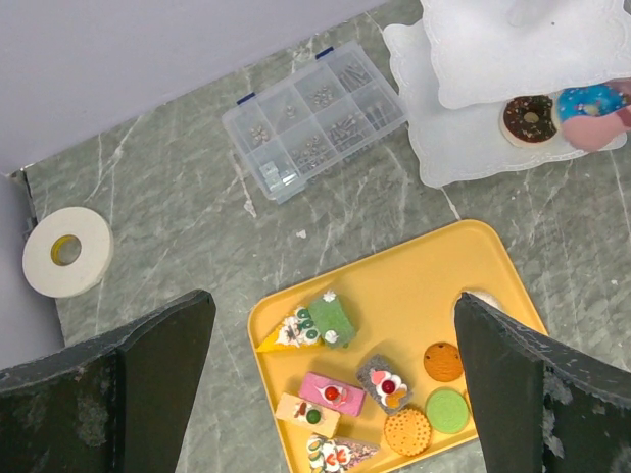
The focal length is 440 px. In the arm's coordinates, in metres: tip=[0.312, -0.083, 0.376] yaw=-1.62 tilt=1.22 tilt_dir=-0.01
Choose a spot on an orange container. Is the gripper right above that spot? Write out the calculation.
Orange container: pixel (400, 287)
Going straight down, the gripper lands at: (377, 365)
Offset right in the image ≈ 0.026 m
Offset up in the image ≈ 0.090 m
Image right, in the arm's axes = (cos(yaw), sin(yaw)) = (cos(-1.62), sin(-1.62)) = (-0.049, -0.999)
Image up, in the arm's axes = (-sin(yaw), cos(yaw)) = (0.999, -0.049)
Move = offset right * image right + offset up * image up = 0.026 * (-0.049, -0.999) + 0.090 * (0.999, -0.049) = (0.089, -0.030) m
Target = tip + move = (0.312, -0.083) + (0.089, -0.030) = (0.401, -0.113) m
Length of the move = sqrt(0.089^2 + (-0.030)^2) = 0.094 m
Lined up (within 0.02 m)? 0.094 >= 0.02, so no
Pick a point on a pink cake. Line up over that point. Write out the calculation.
Pink cake: pixel (325, 391)
Going straight down, the gripper lands at: (377, 365)
Offset right in the image ≈ -0.054 m
Offset up in the image ≈ -0.027 m
Image right, in the arm's axes = (cos(yaw), sin(yaw)) = (cos(-1.62), sin(-1.62)) = (-0.049, -0.999)
Image up, in the arm's axes = (-sin(yaw), cos(yaw)) = (0.999, -0.049)
Move = offset right * image right + offset up * image up = -0.054 * (-0.049, -0.999) + (-0.027) * (0.999, -0.049) = (-0.024, 0.055) m
Target = tip + move = (0.312, -0.083) + (-0.024, 0.055) = (0.288, -0.028) m
Length of the move = sqrt((-0.024)^2 + 0.055^2) = 0.060 m
Already lined up (within 0.02 m)? 0.060 >= 0.02, so no
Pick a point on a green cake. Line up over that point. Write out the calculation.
Green cake: pixel (337, 331)
Going straight down, the gripper lands at: (377, 365)
Offset right in the image ≈ -0.042 m
Offset up in the image ≈ 0.035 m
Image right, in the arm's axes = (cos(yaw), sin(yaw)) = (cos(-1.62), sin(-1.62)) = (-0.049, -0.999)
Image up, in the arm's axes = (-sin(yaw), cos(yaw)) = (0.999, -0.049)
Move = offset right * image right + offset up * image up = -0.042 * (-0.049, -0.999) + 0.035 * (0.999, -0.049) = (0.037, 0.040) m
Target = tip + move = (0.312, -0.083) + (0.037, 0.040) = (0.349, -0.043) m
Length of the move = sqrt(0.037^2 + 0.040^2) = 0.054 m
Already lined up (within 0.02 m)? 0.054 >= 0.02, so no
